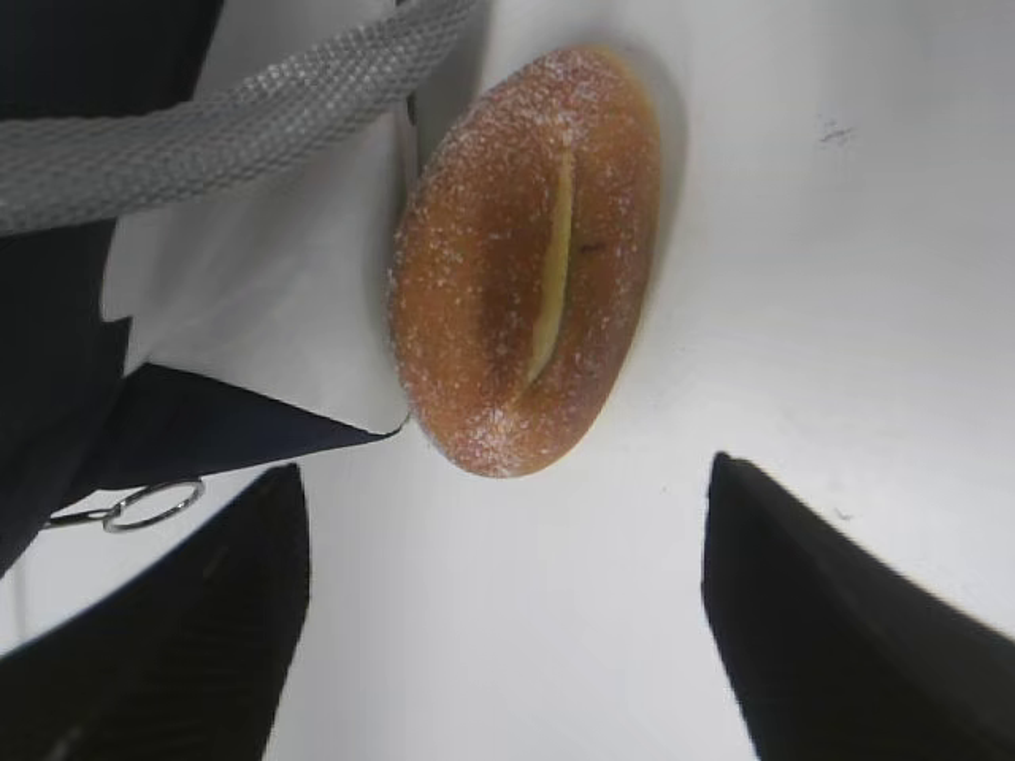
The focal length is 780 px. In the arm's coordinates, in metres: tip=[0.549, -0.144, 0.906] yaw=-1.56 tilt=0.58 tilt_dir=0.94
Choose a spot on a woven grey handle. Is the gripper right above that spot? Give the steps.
Woven grey handle: at (68, 170)
Spot straight below the gripper: (685, 403)
Offset right in the image ≈ -0.053 m
Offset up in the image ≈ 0.053 m
Image right, in the arm's axes = (cos(yaw), sin(yaw)) = (cos(-1.56), sin(-1.56)) = (0.011, -1.000)
Image up, in the arm's axes = (-sin(yaw), cos(yaw)) = (1.000, 0.011)
Move = offset right * image right + offset up * image up = -0.053 * (0.011, -1.000) + 0.053 * (1.000, 0.011) = (0.052, 0.054) m
Target = tip + move = (0.549, -0.144) + (0.052, 0.054) = (0.601, -0.090) m
Length of the move = sqrt(0.052^2 + 0.054^2) = 0.075 m
Lined up (within 0.02 m)? 0.075 >= 0.02, so no
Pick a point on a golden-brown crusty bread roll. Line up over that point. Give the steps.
Golden-brown crusty bread roll: at (527, 233)
Spot straight below the gripper: (685, 403)
Offset right in the image ≈ -0.023 m
Offset up in the image ≈ 0.047 m
Image right, in the arm's axes = (cos(yaw), sin(yaw)) = (cos(-1.56), sin(-1.56)) = (0.011, -1.000)
Image up, in the arm's axes = (-sin(yaw), cos(yaw)) = (1.000, 0.011)
Move = offset right * image right + offset up * image up = -0.023 * (0.011, -1.000) + 0.047 * (1.000, 0.011) = (0.047, 0.024) m
Target = tip + move = (0.549, -0.144) + (0.047, 0.024) = (0.596, -0.120) m
Length of the move = sqrt(0.047^2 + 0.024^2) = 0.053 m
Lined up to begin with (within 0.02 m)? 0.053 >= 0.02, so no
